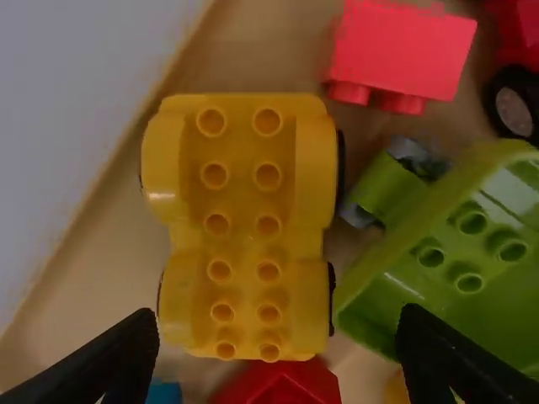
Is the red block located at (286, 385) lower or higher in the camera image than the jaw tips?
Lower.
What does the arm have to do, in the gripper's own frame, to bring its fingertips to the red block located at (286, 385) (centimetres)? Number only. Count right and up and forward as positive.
(0.4, -4.9, 1.5)
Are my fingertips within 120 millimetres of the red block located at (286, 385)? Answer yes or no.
Yes.
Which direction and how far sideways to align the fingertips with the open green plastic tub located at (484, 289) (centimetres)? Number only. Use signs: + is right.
6.3
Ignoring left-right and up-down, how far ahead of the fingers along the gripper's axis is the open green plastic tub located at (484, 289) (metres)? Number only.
0.008
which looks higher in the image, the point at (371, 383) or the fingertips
The fingertips.
